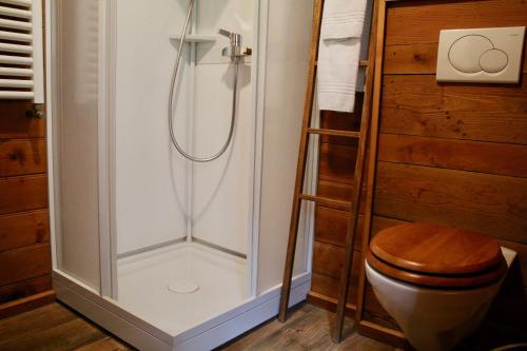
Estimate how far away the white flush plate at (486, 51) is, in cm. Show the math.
Opposite edges: (437, 53), (522, 55)
Real span ≈ 28.9 cm
Span in the image = √((522 - 437)² + (55 - 53)²) = 85 px
Focal length ≈ 440 px
Depth = focal length × real span / span in the image = 440 × 28.9 / 85 = 149.6 cm
